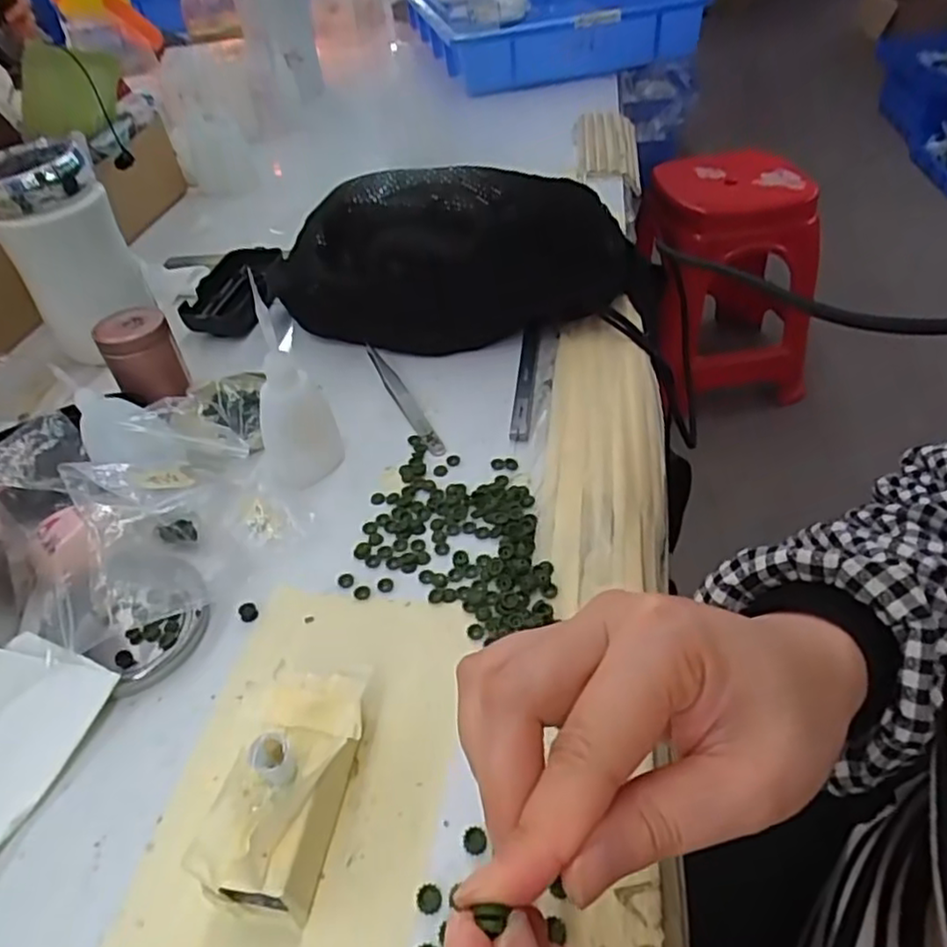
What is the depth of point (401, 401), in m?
0.460
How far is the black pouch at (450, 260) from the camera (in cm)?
49.2
